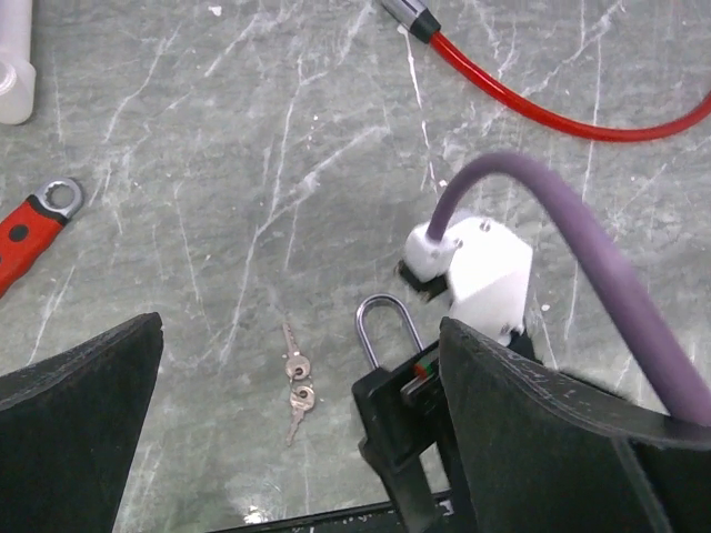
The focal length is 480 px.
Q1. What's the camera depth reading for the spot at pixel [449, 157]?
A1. Seen from the camera, the spot at pixel [449, 157] lies at a depth of 44.8 centimetres.

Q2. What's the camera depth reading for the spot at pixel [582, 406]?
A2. Seen from the camera, the spot at pixel [582, 406] lies at a depth of 8.2 centimetres.

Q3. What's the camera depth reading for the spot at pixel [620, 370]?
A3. Seen from the camera, the spot at pixel [620, 370] lies at a depth of 43.9 centimetres.

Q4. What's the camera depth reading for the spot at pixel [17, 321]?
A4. Seen from the camera, the spot at pixel [17, 321] lies at a depth of 32.9 centimetres.

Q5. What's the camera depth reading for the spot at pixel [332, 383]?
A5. Seen from the camera, the spot at pixel [332, 383] lies at a depth of 37.5 centimetres.

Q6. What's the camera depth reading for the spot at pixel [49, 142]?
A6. Seen from the camera, the spot at pixel [49, 142] lies at a depth of 36.3 centimetres.

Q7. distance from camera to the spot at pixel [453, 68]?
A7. The z-distance from the camera to the spot at pixel [453, 68] is 47.2 centimetres.

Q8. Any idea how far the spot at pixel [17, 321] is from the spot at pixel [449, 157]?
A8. As the crow flies, the spot at pixel [17, 321] to the spot at pixel [449, 157] is 37.9 centimetres.

